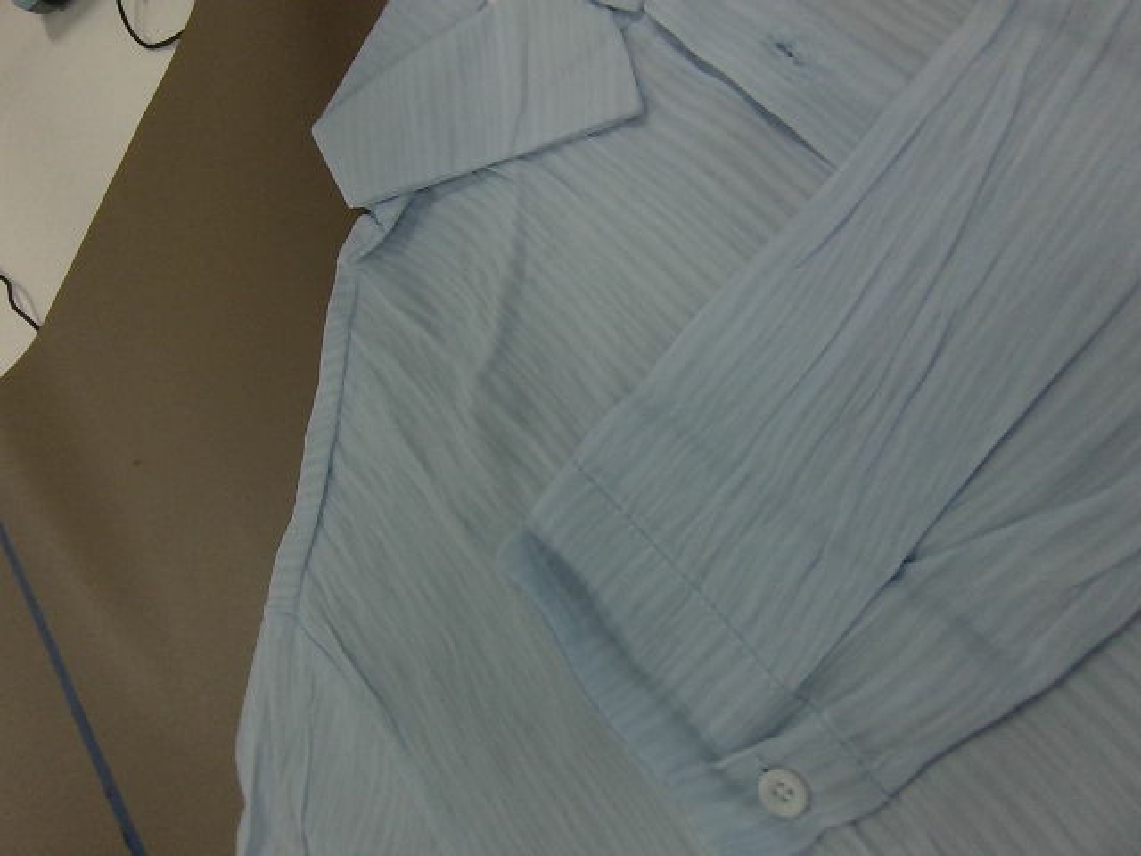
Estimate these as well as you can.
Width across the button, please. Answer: 0.013m.
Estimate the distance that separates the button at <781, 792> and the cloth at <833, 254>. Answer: 0.139m.
